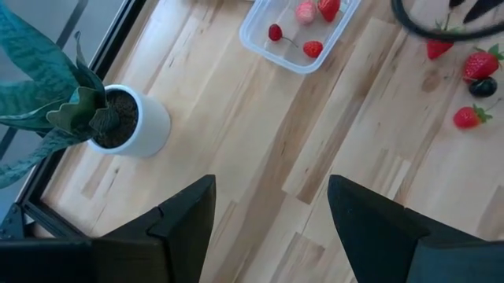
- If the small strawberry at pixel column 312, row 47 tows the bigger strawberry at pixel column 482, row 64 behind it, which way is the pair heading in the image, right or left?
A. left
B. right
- A
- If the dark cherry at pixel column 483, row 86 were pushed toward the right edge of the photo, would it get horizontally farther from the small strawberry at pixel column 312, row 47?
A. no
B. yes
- B
